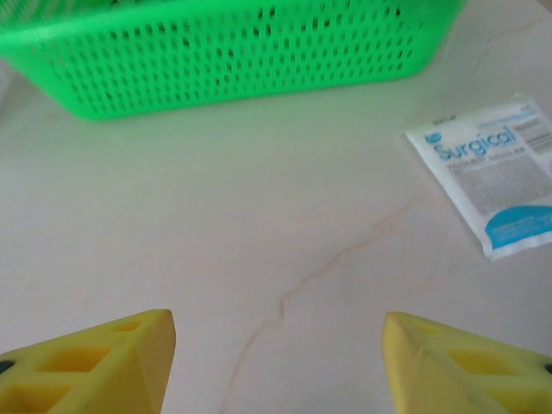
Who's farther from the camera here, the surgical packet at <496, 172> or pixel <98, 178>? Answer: pixel <98, 178>
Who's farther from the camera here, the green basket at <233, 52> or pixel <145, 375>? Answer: the green basket at <233, 52>
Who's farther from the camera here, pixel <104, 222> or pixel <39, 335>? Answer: pixel <104, 222>
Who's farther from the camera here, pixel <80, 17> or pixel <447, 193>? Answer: pixel <447, 193>
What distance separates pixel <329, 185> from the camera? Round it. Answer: approximately 9 inches
